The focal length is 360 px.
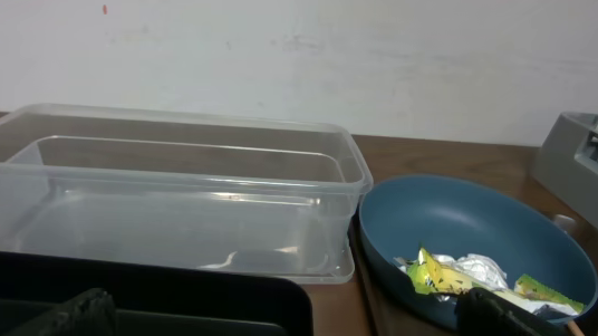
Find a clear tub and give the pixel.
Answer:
(165, 191)

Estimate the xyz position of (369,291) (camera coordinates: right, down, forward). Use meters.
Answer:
(0.061, 0.106, 0.310)

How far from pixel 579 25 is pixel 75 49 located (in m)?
0.779

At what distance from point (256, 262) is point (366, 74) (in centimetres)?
39.3

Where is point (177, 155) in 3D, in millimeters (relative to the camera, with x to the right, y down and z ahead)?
(-131, -13, 388)

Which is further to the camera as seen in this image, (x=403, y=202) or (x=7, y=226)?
(x=403, y=202)

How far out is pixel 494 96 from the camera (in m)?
0.636

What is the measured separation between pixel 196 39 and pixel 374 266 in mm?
420

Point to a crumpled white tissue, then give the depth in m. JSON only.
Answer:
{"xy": [480, 271], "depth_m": 0.305}

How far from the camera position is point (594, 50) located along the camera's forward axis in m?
0.615

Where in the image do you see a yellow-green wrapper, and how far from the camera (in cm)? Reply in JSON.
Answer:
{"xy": [433, 274], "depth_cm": 26.5}

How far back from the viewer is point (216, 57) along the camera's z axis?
0.556 m

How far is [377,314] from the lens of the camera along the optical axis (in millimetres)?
292

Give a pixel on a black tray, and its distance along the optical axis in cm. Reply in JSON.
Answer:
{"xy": [150, 325], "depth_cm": 26.3}

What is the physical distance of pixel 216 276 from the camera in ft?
0.860

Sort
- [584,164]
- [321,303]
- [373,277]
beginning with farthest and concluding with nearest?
[584,164] → [373,277] → [321,303]

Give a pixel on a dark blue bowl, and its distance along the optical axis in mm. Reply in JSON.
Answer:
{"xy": [461, 230], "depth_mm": 403}

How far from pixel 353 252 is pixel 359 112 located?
32.5 centimetres

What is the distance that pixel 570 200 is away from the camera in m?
0.506

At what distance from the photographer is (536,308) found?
249 millimetres

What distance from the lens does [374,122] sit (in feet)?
2.086

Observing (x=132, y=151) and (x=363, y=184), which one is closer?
(x=363, y=184)
